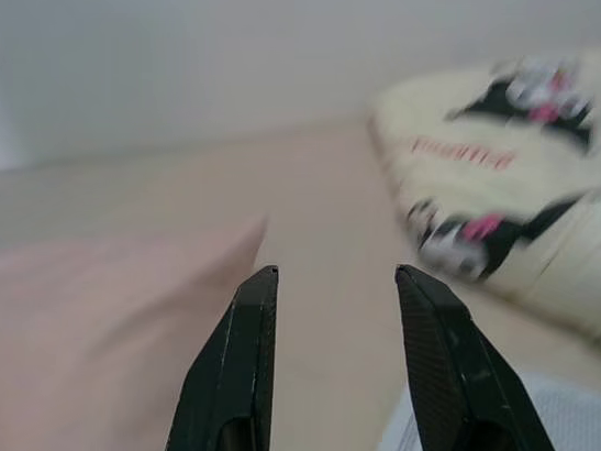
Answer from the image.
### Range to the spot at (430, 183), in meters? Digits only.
0.596

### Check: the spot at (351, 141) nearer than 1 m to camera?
Yes

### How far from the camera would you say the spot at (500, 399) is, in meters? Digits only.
0.070

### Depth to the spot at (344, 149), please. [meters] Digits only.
0.839

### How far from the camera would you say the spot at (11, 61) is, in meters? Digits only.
0.866

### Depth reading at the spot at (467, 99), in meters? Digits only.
0.754

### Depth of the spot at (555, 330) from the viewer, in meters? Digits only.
0.449

